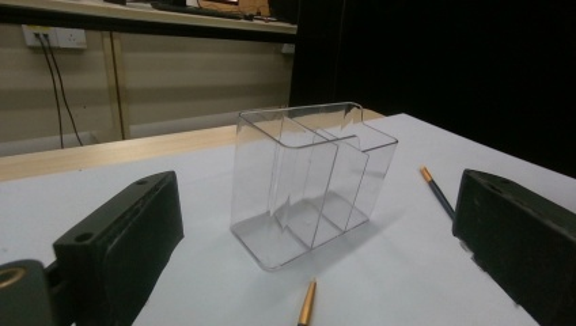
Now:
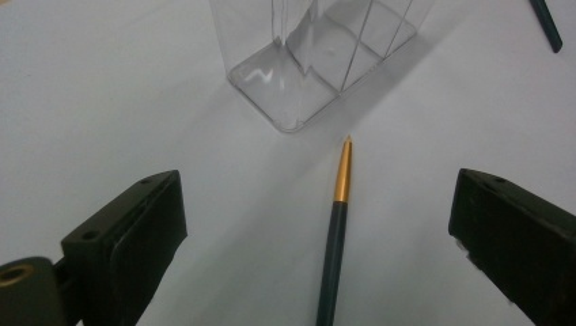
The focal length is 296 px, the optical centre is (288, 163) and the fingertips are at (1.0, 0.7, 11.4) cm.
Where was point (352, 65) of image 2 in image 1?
[318, 230]
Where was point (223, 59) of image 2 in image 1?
[231, 217]
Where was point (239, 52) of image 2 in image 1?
[242, 214]
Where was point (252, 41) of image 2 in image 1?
[252, 209]
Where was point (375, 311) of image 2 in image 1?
out of view
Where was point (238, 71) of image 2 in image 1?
[238, 225]
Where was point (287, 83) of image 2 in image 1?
[272, 237]
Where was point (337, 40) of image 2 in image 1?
[313, 216]
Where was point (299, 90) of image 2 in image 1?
[279, 242]
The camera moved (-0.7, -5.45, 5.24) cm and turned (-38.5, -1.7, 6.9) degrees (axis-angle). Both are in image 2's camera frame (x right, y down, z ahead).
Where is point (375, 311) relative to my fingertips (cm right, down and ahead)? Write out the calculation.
Same point in image 1: out of view, so can't triangulate
Estimated depth ≈ 13.1 cm
Right of the camera = (x - centre x) * depth / focal length = (375 - 288) * 13.1 / 296 = 3.9 cm
Down from the camera = (y - centre y) * depth / focal length = (311 - 163) * 13.1 / 296 = 6.5 cm
Offset = (right, down, depth) - fingertips = (3.9, 6.5, 13.1) - (1.0, 0.7, 11.4) = (2.9, 5.8, 1.7) cm
Between the fingers? no
